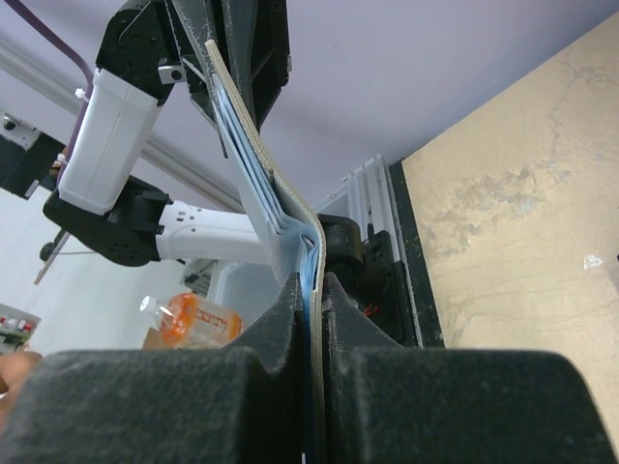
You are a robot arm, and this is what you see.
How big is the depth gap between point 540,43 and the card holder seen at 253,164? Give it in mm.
~459 millimeters.

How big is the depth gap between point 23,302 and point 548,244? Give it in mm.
~1870 millimeters.

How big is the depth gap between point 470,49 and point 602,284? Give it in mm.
~229 millimeters.

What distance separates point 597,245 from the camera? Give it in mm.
~392 millimeters.

